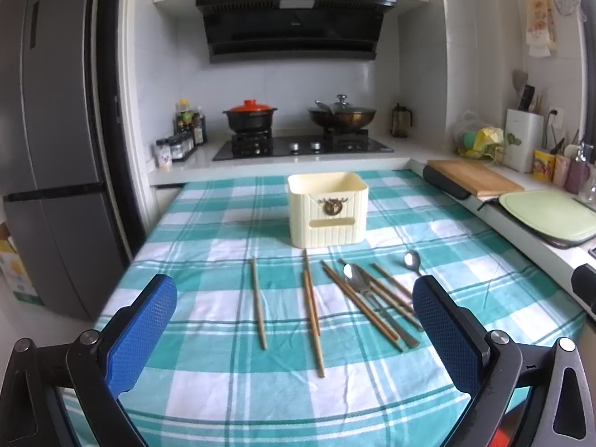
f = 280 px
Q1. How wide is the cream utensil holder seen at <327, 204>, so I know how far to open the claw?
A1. 16.0 cm

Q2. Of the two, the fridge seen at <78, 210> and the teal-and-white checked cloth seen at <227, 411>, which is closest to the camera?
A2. the teal-and-white checked cloth

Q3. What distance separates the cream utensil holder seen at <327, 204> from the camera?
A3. 55.3 cm

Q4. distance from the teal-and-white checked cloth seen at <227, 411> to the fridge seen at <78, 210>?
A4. 108.8 cm

